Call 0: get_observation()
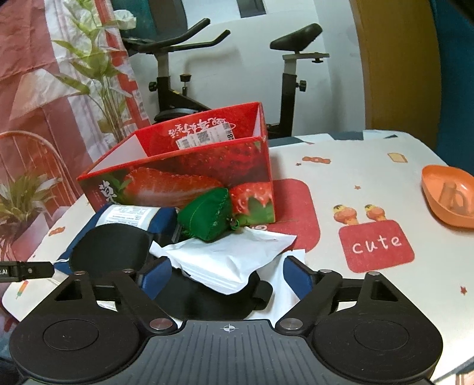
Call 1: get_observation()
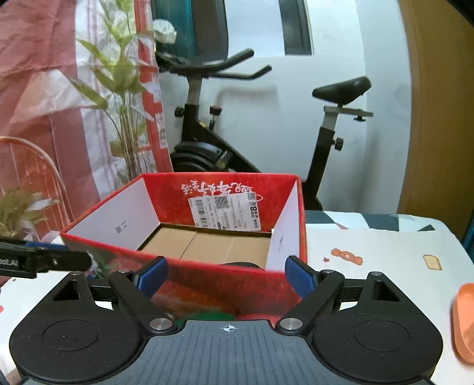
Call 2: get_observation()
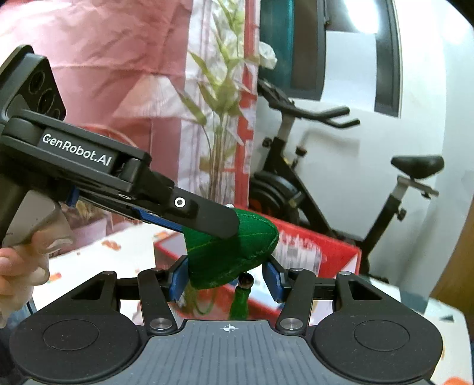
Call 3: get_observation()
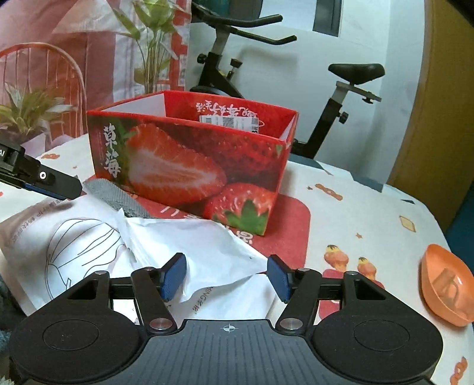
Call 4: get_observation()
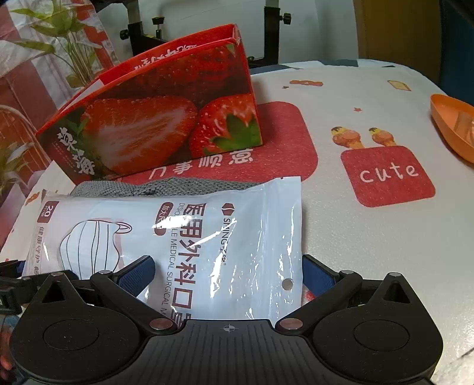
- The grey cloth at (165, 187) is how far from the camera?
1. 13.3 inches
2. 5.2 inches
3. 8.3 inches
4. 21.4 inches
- 3. 8.3 inches
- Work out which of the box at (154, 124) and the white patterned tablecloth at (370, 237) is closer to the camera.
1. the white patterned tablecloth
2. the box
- 1. the white patterned tablecloth
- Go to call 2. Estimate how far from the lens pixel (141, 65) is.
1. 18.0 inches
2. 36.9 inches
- 1. 18.0 inches
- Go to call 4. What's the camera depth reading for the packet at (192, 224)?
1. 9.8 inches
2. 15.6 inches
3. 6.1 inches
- 3. 6.1 inches
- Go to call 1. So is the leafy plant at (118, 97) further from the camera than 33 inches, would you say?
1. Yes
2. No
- 2. No
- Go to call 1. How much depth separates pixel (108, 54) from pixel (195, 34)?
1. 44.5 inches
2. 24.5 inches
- 2. 24.5 inches
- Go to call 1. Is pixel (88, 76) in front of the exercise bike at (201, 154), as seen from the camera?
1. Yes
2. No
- 1. Yes
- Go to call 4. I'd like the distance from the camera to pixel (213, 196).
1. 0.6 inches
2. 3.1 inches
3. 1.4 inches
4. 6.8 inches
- 4. 6.8 inches
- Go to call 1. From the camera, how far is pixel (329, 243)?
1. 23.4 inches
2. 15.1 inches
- 2. 15.1 inches
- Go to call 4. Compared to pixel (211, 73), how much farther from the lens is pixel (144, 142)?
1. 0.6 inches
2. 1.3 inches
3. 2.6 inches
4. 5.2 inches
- 3. 2.6 inches
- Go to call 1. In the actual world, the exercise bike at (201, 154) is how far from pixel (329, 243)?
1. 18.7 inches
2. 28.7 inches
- 2. 28.7 inches
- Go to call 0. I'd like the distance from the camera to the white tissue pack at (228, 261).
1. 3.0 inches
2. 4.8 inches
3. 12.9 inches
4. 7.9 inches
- 4. 7.9 inches
